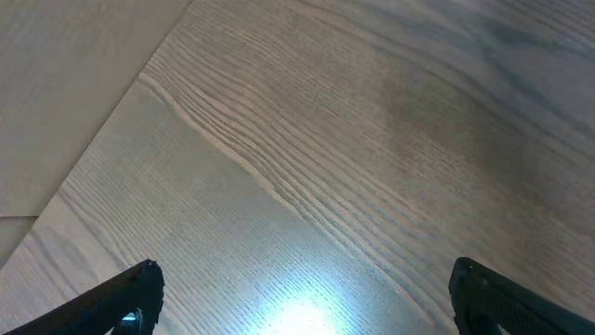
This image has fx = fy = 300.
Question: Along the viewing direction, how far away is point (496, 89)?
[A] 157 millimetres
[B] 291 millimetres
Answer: B

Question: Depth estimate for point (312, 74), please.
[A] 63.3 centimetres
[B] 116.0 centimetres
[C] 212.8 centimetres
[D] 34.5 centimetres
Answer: D

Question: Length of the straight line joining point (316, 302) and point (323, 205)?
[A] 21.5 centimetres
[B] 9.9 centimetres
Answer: B

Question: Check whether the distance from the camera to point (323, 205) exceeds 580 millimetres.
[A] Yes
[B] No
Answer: B

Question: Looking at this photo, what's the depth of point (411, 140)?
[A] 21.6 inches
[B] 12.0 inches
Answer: B

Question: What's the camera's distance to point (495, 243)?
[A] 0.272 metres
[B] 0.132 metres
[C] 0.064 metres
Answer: A

